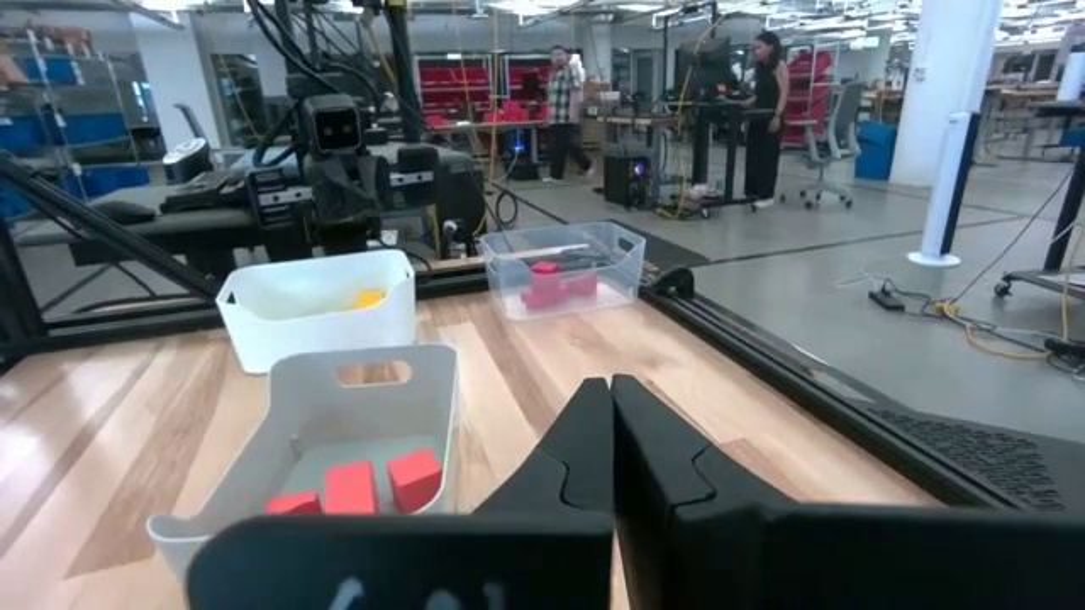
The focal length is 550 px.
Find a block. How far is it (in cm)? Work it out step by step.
Pixel: (351, 499)
Opposite edges: (326, 488), (375, 488)
Apparent size = 375 − 326 = 49 px
Real size ≈ 3.2 cm
Distance = focal length × real size ÷ apparent size = 550 × 3.2 ÷ 49 = 35.9 cm
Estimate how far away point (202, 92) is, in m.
4.317
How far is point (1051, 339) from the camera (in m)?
2.309
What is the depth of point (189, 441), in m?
0.449
